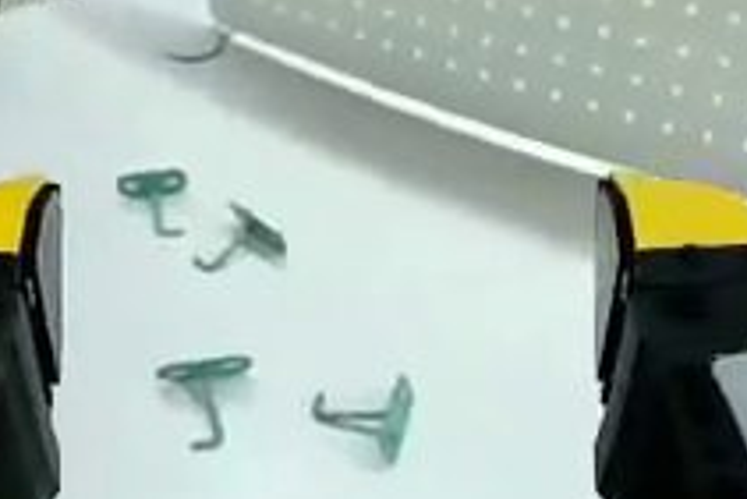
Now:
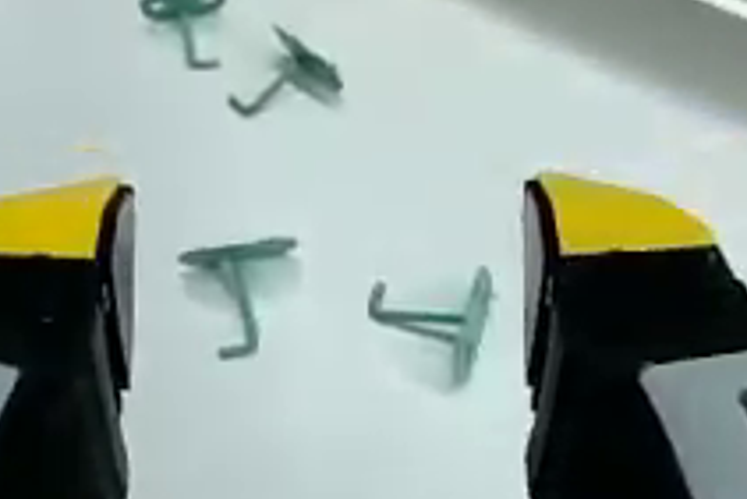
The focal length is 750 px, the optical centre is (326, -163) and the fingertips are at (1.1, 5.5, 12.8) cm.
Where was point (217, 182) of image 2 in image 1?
[184, 318]
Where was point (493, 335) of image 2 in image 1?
[415, 429]
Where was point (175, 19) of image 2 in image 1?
[145, 196]
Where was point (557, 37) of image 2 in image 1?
[480, 212]
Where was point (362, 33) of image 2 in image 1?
[307, 210]
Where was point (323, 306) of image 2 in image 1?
[274, 410]
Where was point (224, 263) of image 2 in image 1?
[193, 378]
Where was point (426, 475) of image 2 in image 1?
out of view
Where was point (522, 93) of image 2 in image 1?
[447, 255]
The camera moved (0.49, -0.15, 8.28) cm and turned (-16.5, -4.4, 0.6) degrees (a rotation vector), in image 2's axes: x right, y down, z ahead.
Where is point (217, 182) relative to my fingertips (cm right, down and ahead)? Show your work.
Match in image 1: (184, 318)
Lens distortion: too large to triangulate
Depth ≈ 28.4 cm
Right of the camera ≈ -4.5 cm
Down from the camera ≈ 14.2 cm
From the fingertips = (right, down, depth) − fingertips = (-4.5, 14.2, 28.4) − (1.1, 5.5, 12.8) = (-5.6, 8.7, 15.6) cm
Would the fingertips close on that exact spot? no
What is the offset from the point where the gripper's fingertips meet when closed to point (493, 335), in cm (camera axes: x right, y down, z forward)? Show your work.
Match in image 1: (415, 429)
Lens distortion: too large to triangulate
Depth ≈ 21.4 cm
Right of the camera ≈ 5.8 cm
Down from the camera ≈ 17.3 cm
From the fingertips = (right, down, depth) − fingertips = (5.8, 17.3, 21.4) − (1.1, 5.5, 12.8) = (4.7, 11.8, 8.6) cm
Would the fingertips close on that exact spot? no
